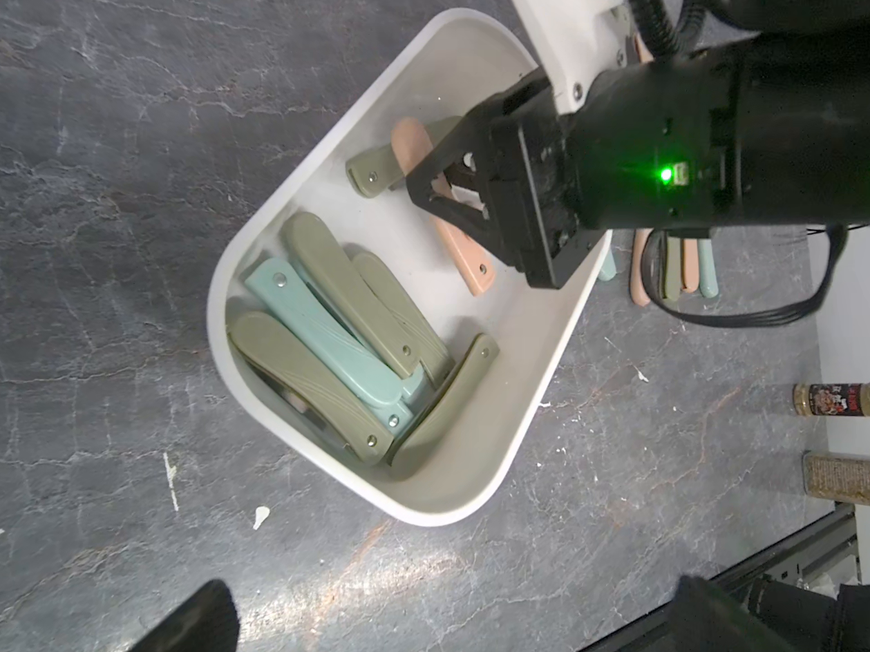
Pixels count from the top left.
Query: How far past the fingertips, in the pointing direction, is the white storage box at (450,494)? Round it. Answer in a sentence.
Result: The gripper's remaining advance to be level with the white storage box is 0.11 m.
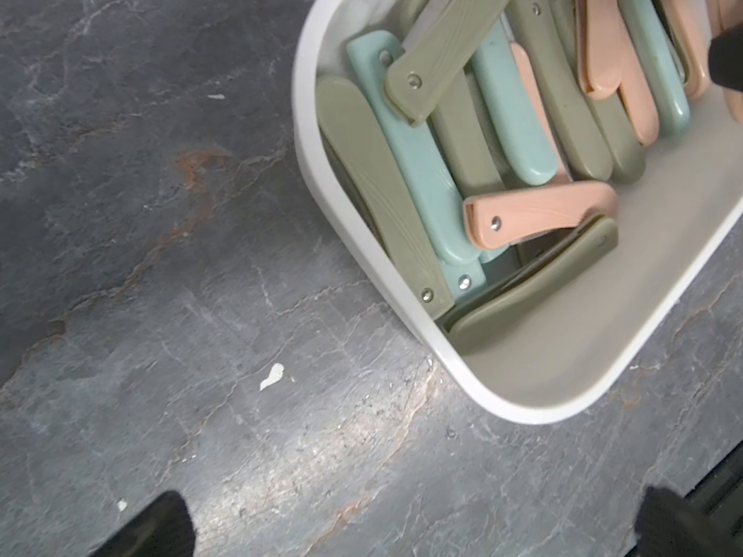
Query: How far past the fingertips, in the pointing direction, is the white storage box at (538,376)? Round it. Answer in a sentence.
Result: The gripper's remaining advance to be level with the white storage box is 0.08 m.
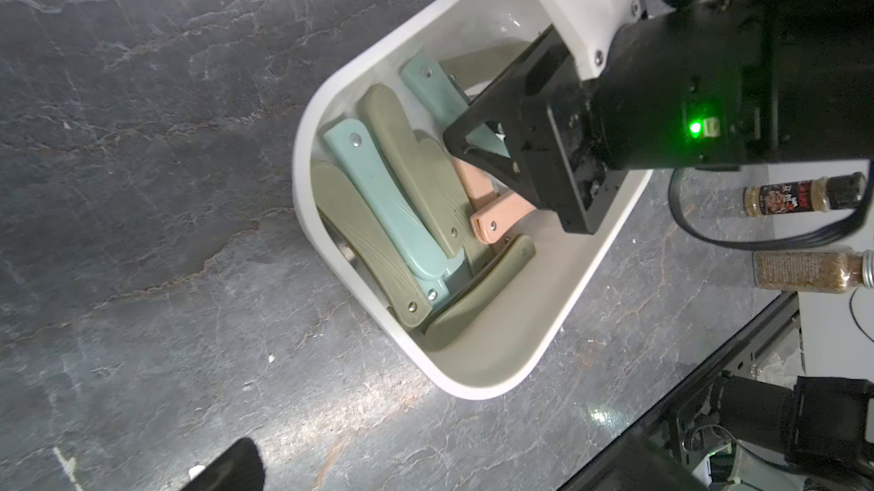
Query: How far past the fingertips, in the pointing direction, is the white storage box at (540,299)? Round it. Answer in a sentence.
Result: The gripper's remaining advance to be level with the white storage box is 0.13 m.
